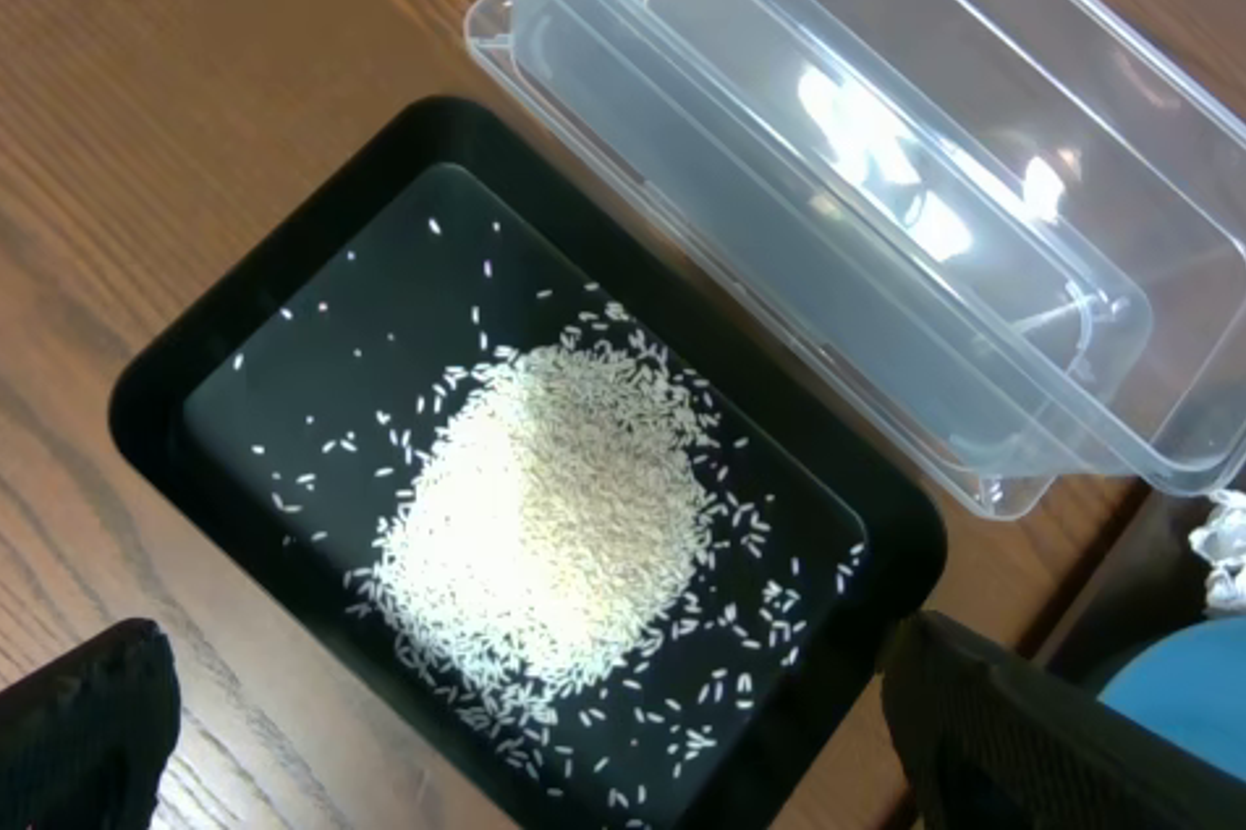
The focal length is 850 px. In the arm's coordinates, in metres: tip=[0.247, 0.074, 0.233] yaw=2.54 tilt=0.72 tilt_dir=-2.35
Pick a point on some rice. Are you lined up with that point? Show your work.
Rice: at (558, 504)
Spot straight below the gripper: (428, 601)
Gap right in the image: about 0.051 m
Gap up in the image: about 0.037 m
Image right, in the arm's axes = (cos(yaw), sin(yaw)) = (cos(2.54), sin(2.54)) = (-0.824, 0.566)
Image up, in the arm's axes = (-sin(yaw), cos(yaw)) = (-0.566, -0.824)
Move = gap right * image right + gap up * image up = 0.051 * (-0.824, 0.566) + 0.037 * (-0.566, -0.824) = (-0.063, -0.002) m
Target = tip + move = (0.247, 0.074) + (-0.063, -0.002) = (0.184, 0.072) m
Length of the move = sqrt((-0.063)^2 + (-0.002)^2) = 0.063 m
Lined up (within 0.02 m)? 0.063 >= 0.02, so no
